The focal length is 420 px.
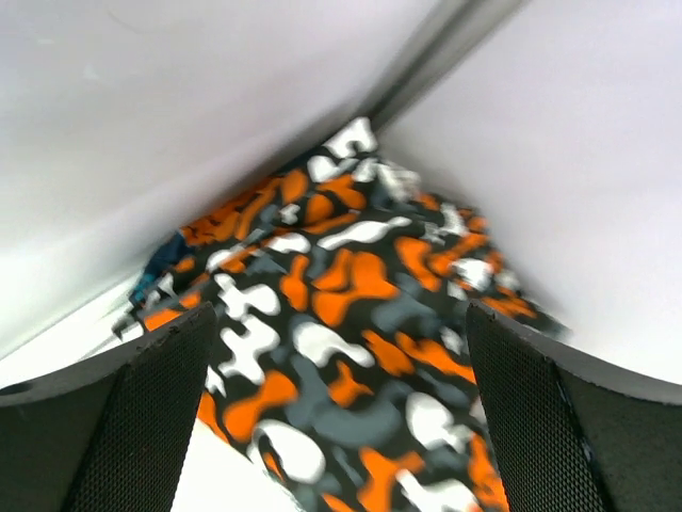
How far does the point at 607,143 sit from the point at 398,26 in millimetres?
135

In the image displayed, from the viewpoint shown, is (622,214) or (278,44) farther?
(622,214)

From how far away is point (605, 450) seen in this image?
0.228ft

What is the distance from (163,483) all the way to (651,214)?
274mm

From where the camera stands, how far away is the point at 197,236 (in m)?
0.337

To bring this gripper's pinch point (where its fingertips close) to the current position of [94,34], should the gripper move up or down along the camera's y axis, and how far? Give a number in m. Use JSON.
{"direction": "up", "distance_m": 0.066}

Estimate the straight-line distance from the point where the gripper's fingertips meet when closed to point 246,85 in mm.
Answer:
94

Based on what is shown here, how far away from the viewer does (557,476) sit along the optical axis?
85mm

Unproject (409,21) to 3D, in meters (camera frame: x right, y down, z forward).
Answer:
(0.036, -0.127, 0.224)

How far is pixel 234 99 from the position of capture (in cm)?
16.9

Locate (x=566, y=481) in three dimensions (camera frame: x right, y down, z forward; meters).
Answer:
(0.044, 0.044, 0.082)

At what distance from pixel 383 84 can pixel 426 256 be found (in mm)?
129

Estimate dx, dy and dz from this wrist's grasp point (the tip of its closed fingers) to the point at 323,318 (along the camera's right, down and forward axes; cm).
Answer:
(-1.2, 2.7, 16.6)

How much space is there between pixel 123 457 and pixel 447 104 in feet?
0.978

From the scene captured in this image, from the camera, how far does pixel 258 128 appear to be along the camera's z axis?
0.223m

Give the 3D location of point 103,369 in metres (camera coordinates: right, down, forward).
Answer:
(-0.050, 0.023, 0.088)

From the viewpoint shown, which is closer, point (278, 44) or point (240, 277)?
point (278, 44)

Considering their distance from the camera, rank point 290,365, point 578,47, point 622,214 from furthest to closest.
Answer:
1. point 290,365
2. point 622,214
3. point 578,47

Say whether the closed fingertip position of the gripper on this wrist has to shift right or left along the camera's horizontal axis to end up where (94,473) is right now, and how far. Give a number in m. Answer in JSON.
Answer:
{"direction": "left", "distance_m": 0.044}

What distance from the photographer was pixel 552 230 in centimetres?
30.7

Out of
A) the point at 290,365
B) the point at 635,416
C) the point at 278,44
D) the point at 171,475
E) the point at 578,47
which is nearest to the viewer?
the point at 635,416

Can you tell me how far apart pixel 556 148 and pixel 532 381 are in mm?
213

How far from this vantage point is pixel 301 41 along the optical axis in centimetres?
15.9

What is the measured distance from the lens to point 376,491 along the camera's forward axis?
0.279 metres

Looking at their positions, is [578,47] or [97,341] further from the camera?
[97,341]

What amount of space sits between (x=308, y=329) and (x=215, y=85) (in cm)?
19.9

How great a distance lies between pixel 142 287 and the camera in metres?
0.329
